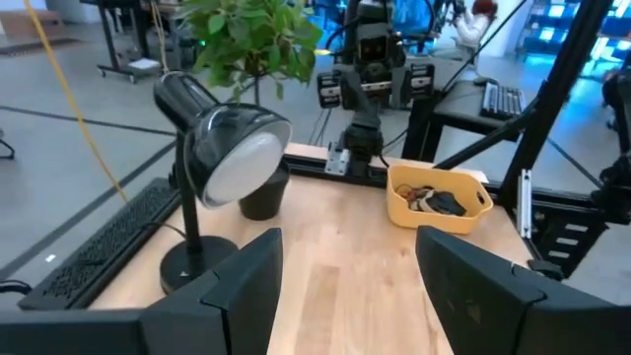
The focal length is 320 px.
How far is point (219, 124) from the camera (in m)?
0.32
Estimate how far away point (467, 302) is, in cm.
7.6
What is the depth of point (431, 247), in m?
0.09
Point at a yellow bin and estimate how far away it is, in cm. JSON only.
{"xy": [456, 182], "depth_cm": 73.5}
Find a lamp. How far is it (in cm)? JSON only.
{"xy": [233, 134], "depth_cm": 31.0}
